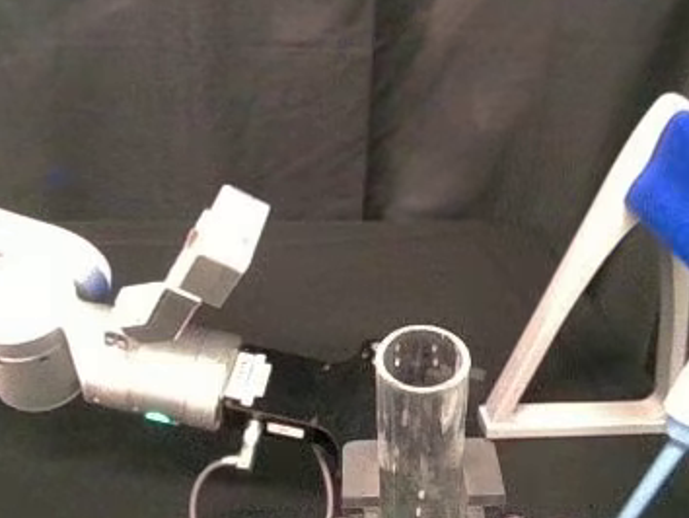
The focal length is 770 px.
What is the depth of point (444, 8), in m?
0.781
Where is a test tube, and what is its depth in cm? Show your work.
Location: (421, 359)
Edge pixels: (380, 472), (460, 472)
Size in the image = 460 - 380 = 80 px
Physical size ~ 1.7 cm
Depth = focal length * physical size / size in the image = 770 * 1.7 / 80 = 16.4 cm
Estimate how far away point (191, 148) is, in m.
0.821
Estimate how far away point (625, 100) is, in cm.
83.6
